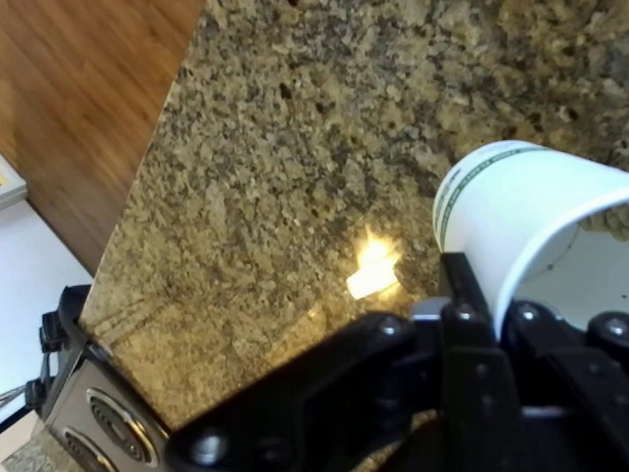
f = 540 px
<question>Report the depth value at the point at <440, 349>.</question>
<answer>About 0.112 meters.</answer>
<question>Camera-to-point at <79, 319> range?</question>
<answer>About 0.880 meters.</answer>
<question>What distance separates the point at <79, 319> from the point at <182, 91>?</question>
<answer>About 0.570 meters.</answer>
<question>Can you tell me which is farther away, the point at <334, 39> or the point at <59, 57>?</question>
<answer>The point at <59, 57>.</answer>
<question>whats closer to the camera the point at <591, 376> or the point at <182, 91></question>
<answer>The point at <591, 376>.</answer>
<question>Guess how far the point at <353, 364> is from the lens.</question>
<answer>About 0.106 meters.</answer>
